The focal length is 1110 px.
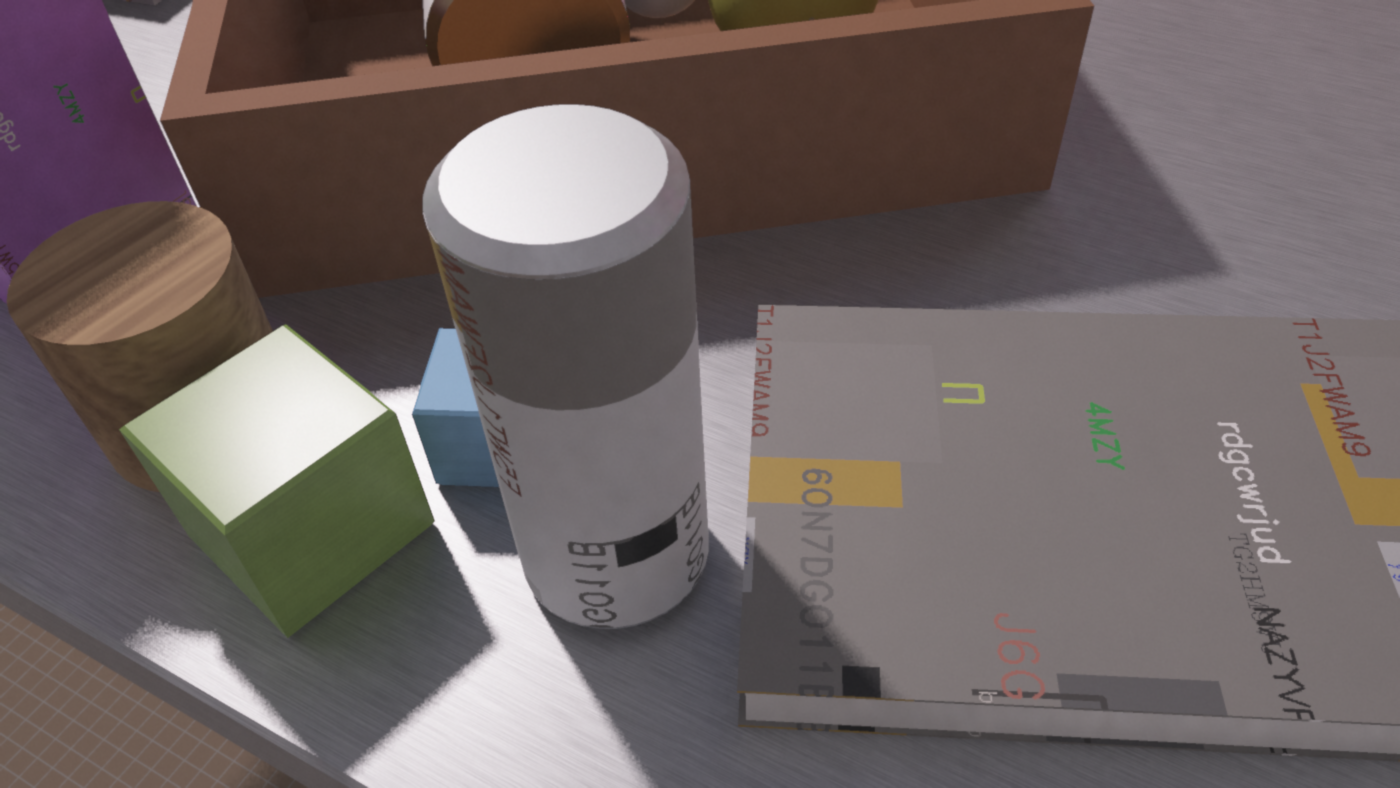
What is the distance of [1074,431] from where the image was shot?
0.32 metres

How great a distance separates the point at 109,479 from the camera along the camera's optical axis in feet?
1.13

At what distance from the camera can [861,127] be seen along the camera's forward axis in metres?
0.39

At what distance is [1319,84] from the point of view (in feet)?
1.52

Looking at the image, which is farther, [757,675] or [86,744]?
[86,744]

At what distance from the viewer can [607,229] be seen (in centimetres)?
20.6

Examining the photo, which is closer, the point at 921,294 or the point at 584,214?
the point at 584,214

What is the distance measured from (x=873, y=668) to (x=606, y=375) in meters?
0.10

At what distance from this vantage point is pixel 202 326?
0.31 meters

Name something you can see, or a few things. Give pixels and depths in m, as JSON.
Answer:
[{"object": "book", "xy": [1075, 529], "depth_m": 0.295}, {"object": "cylinder", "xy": [134, 313], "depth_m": 0.299}]

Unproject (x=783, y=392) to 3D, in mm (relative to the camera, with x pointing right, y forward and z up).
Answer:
(25, 332, 0)

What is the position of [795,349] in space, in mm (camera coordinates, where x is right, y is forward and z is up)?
(29, 344, 14)

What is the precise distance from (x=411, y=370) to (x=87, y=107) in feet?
0.47

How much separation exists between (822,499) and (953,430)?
4.6 centimetres

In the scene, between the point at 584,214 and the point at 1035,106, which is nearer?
the point at 584,214

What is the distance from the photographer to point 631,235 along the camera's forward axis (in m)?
0.21

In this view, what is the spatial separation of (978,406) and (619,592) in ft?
0.39

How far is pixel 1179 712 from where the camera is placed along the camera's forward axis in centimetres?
26.0
